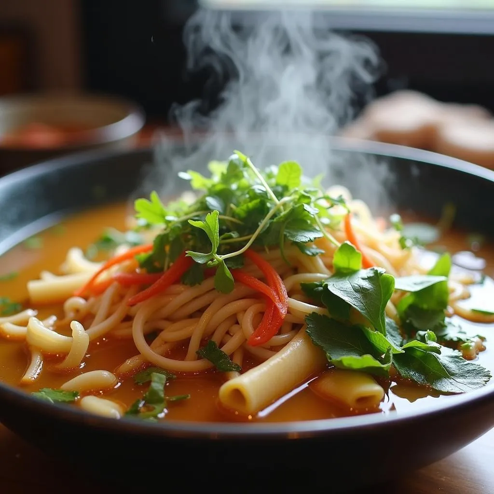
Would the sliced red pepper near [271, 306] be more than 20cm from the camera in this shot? yes
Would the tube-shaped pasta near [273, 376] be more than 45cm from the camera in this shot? no
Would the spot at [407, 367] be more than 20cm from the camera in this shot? yes
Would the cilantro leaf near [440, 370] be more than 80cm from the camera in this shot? no
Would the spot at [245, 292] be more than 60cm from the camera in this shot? no
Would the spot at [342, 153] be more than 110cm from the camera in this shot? no
